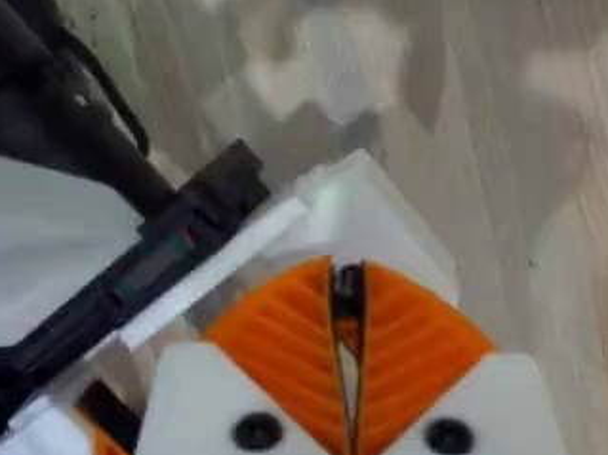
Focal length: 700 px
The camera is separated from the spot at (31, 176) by 0.17 m.
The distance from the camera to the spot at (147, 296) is 0.20 m.
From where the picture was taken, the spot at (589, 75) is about 0.34 m away.
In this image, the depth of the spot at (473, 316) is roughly 0.39 m.
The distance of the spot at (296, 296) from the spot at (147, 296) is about 0.06 m.
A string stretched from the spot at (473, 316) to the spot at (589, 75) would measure 0.14 m.
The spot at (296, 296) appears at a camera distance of 0.17 m.
